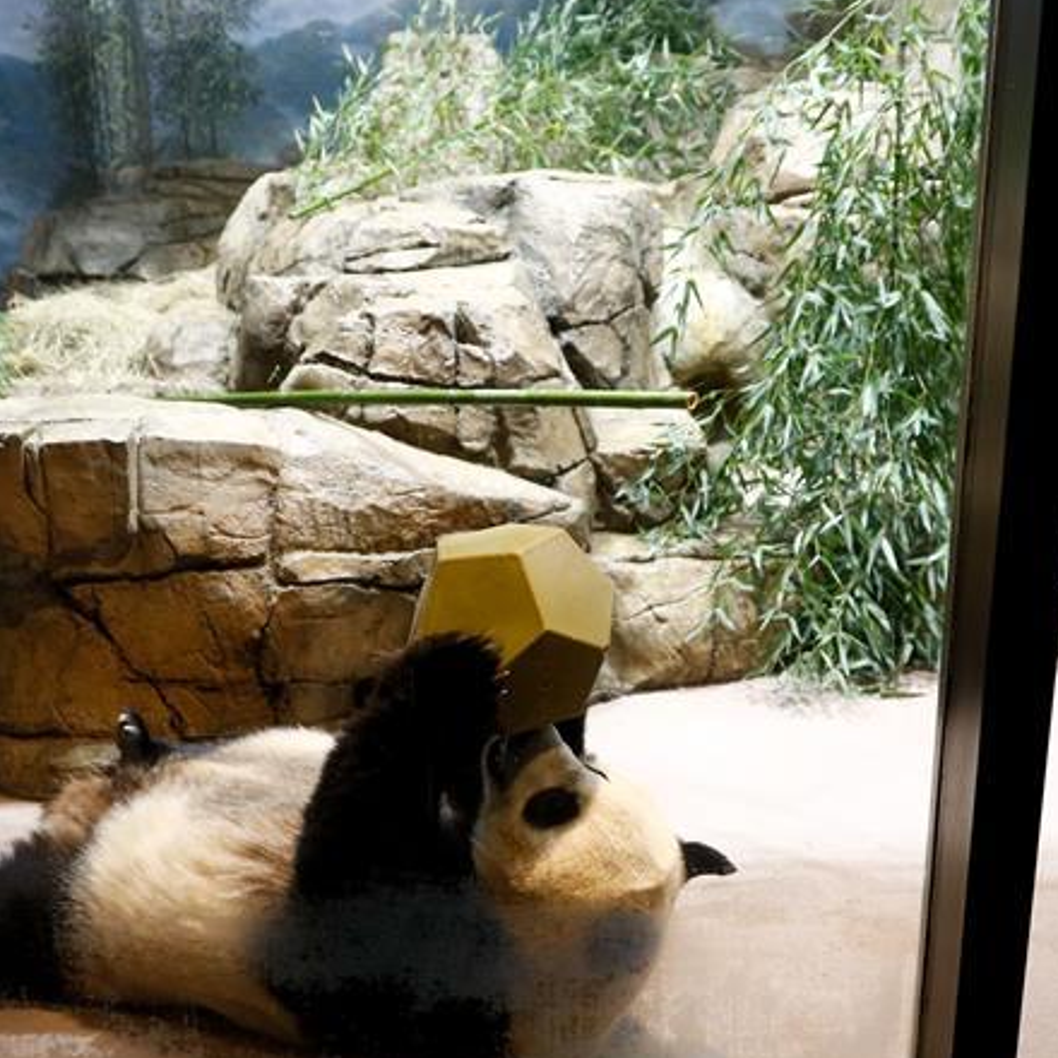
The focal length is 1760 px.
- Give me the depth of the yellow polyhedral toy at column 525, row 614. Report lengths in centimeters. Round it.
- 291 cm
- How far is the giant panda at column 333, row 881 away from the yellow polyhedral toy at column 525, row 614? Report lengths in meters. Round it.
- 0.58 m
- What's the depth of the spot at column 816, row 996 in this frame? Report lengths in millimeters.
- 3125 mm
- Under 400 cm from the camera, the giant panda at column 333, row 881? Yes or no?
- yes
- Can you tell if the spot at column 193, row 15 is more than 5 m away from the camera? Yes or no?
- no
